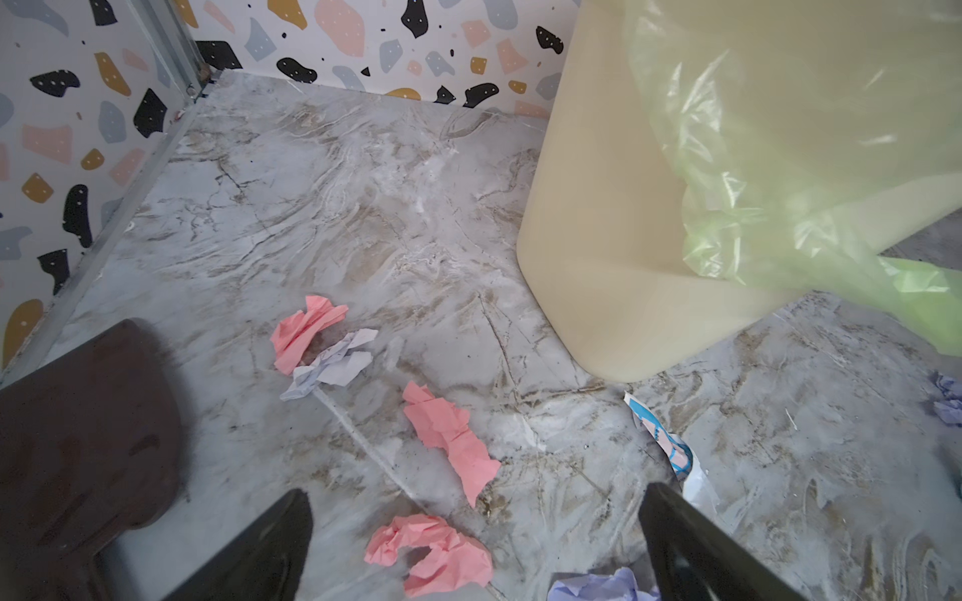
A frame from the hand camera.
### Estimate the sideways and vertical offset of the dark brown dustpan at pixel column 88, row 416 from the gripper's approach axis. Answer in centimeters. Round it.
left 27 centimeters, down 7 centimeters

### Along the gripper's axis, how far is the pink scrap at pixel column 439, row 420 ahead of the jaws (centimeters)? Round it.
13 centimeters

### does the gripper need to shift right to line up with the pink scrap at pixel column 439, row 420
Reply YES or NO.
NO

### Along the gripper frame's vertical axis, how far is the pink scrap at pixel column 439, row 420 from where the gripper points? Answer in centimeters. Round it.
down 9 centimeters

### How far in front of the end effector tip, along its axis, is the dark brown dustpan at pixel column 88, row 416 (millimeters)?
123 millimeters

